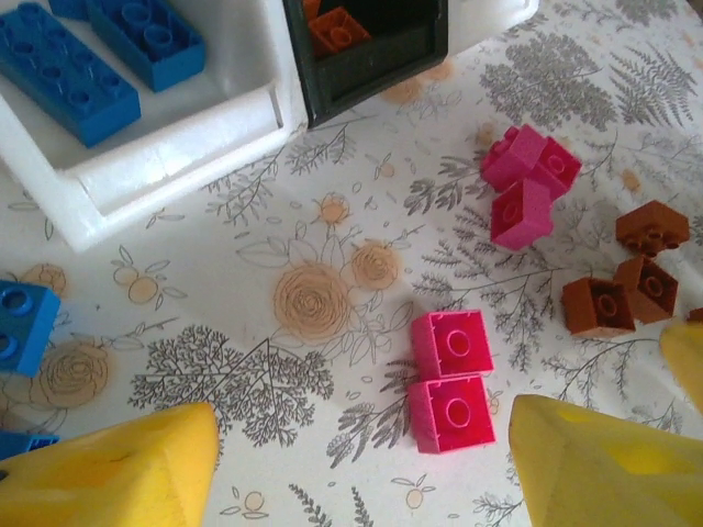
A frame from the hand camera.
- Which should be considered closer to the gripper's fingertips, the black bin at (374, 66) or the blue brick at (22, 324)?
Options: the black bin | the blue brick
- the blue brick
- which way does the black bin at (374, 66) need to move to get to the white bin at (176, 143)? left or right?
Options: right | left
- left
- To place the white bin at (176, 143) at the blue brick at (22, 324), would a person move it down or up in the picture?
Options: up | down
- down
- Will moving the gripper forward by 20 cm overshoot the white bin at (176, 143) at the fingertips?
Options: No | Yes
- Yes
